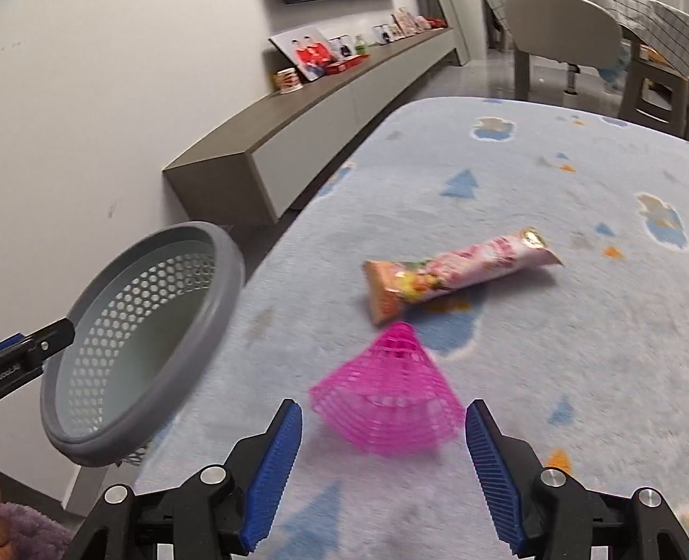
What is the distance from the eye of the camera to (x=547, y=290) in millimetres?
200

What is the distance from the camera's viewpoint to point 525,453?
0.077m

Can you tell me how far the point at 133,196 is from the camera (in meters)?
0.755

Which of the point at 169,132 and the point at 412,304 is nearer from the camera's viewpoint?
the point at 412,304

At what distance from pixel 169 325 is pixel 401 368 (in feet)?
1.245

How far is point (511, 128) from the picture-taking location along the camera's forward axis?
38.2 cm

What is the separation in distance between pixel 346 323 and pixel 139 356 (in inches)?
13.30

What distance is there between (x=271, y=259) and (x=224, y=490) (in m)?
0.233

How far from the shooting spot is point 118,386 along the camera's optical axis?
0.359m

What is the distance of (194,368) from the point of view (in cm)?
21.4

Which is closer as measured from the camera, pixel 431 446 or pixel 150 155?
pixel 431 446

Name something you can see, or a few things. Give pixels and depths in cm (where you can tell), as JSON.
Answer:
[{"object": "blue rug", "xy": [635, 340], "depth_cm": 15.6}, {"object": "snack wrapper", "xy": [458, 278], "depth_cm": 20.0}, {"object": "grey basket", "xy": [224, 306], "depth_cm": 24.4}, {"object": "pink shuttlecock", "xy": [389, 393]}]

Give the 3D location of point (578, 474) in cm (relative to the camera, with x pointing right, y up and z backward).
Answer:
(11.2, -9.1, -11.9)

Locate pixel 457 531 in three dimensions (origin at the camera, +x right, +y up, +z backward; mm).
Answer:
(49, -112, -119)

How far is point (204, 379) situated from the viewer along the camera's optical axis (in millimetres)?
219

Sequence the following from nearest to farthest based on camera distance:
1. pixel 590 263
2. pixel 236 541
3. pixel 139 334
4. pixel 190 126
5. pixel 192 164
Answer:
pixel 236 541, pixel 590 263, pixel 139 334, pixel 192 164, pixel 190 126

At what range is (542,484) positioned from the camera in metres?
0.061

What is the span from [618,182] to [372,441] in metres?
0.345
